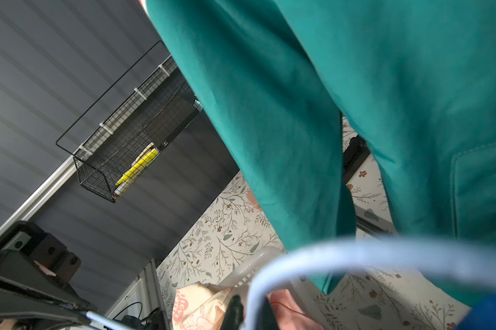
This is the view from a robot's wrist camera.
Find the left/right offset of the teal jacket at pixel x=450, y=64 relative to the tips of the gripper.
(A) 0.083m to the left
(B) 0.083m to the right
(B) 0.083m to the right
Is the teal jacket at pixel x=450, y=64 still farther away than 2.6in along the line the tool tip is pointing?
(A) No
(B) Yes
(A) No
